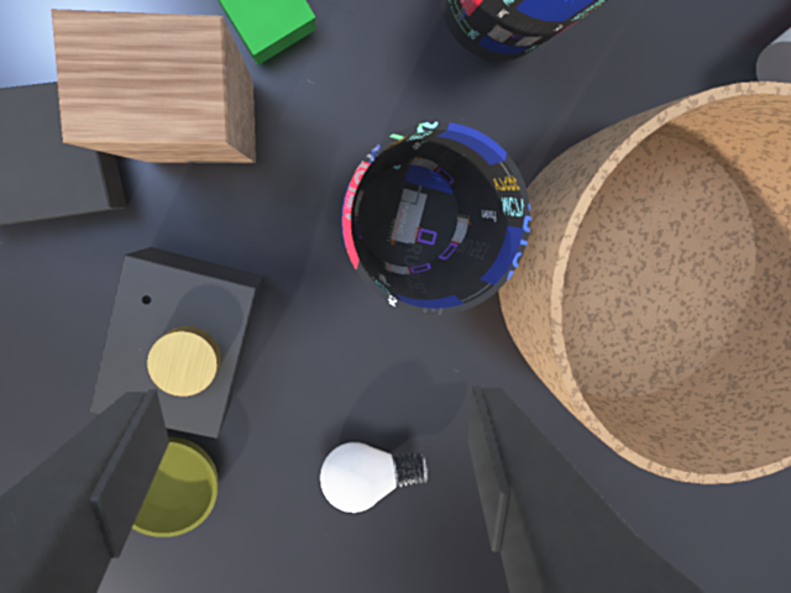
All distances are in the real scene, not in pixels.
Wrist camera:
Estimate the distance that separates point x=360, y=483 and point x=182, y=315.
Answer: 11.8 cm.
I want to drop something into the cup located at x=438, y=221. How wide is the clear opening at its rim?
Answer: 7.0 cm.
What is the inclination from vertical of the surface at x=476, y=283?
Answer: 3°.
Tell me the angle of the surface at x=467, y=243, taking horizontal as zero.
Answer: 78°.
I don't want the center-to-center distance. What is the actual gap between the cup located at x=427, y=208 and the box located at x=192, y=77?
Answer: 4.3 cm.
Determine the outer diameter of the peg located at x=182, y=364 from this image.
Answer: 2.8 cm.
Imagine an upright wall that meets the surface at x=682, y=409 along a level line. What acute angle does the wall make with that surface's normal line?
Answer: 83°.
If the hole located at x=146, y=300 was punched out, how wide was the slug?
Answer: 0.4 cm.
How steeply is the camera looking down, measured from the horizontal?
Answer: 77°.
